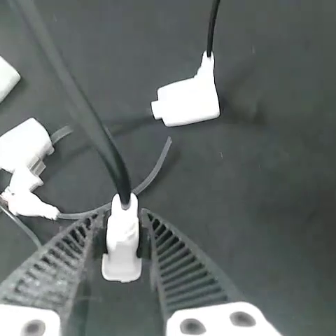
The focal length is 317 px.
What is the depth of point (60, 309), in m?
0.078
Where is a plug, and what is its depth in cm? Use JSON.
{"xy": [122, 252], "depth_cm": 11.9}
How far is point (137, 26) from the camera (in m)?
0.305
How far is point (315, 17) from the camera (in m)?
0.255
